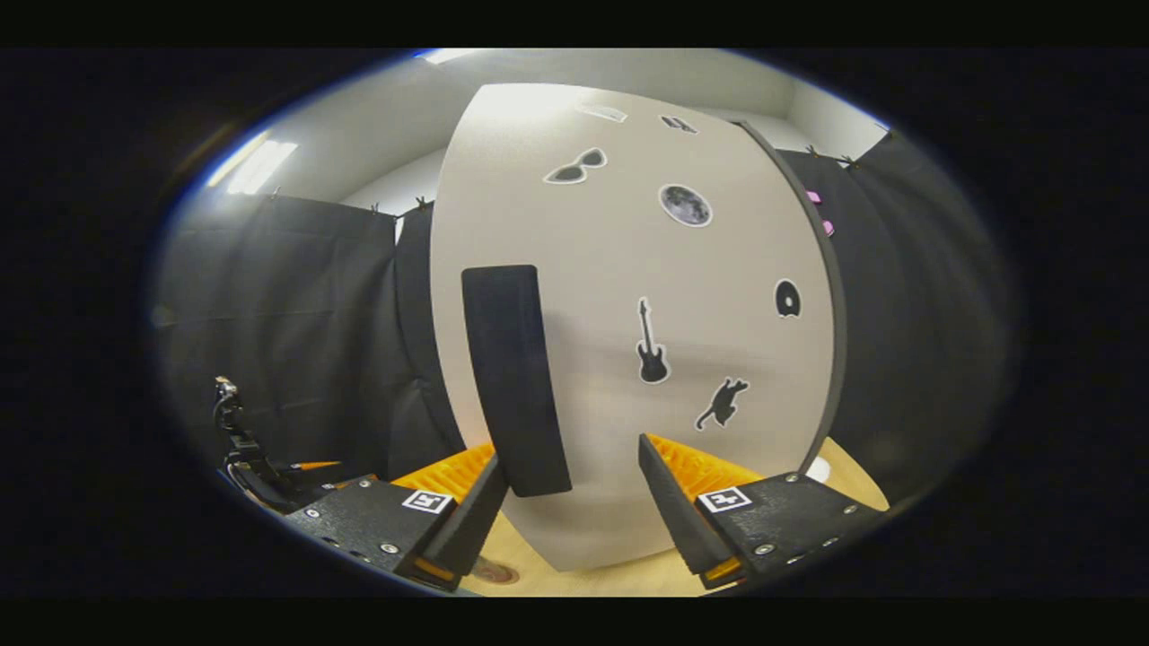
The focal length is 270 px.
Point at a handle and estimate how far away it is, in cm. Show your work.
Location: (513, 377)
Endpoints: (476, 387), (549, 375)
Size in the image = √((549 − 476)² + (387 − 375)²) = 74 px
Physical size ≈ 3.3 cm
Depth = focal length × physical size / size in the image = 270 × 3.3 / 74 = 12.0 cm
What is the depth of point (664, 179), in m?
0.138
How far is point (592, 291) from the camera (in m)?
0.145
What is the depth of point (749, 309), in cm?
15.0
